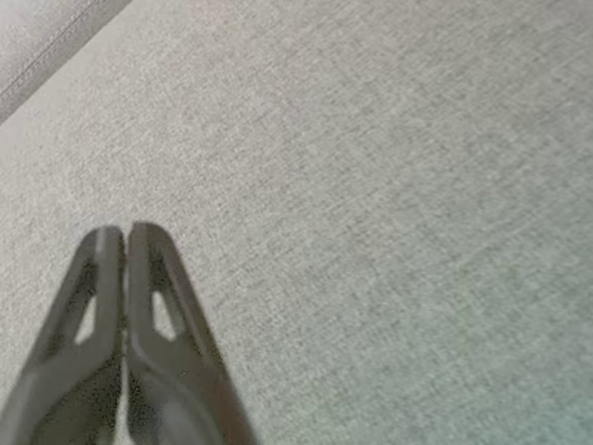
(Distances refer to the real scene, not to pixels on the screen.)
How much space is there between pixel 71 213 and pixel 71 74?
0.140 metres

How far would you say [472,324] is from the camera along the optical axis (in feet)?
0.533

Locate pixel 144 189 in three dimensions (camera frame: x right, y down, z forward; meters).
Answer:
(-0.052, -0.011, 0.249)

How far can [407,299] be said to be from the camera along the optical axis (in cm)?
17.3

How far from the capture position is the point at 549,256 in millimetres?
162

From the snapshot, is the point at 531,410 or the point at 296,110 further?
the point at 296,110

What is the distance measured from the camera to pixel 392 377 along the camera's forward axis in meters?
0.164

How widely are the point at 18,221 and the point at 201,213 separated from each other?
4.35 inches

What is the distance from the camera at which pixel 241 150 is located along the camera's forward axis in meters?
0.232

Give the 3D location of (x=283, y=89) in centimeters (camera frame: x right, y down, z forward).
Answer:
(-0.4, -4.3, 23.9)

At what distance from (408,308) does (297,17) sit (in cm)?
12.9

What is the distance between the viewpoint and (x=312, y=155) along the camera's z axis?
0.213 meters

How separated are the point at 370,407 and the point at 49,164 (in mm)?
201

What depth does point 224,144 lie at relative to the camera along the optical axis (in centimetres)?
24.0

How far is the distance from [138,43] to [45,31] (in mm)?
289

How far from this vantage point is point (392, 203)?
0.619ft

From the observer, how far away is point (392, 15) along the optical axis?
23.0 cm

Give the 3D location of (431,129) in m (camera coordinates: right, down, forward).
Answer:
(0.033, -0.024, 0.196)

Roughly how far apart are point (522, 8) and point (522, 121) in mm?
39
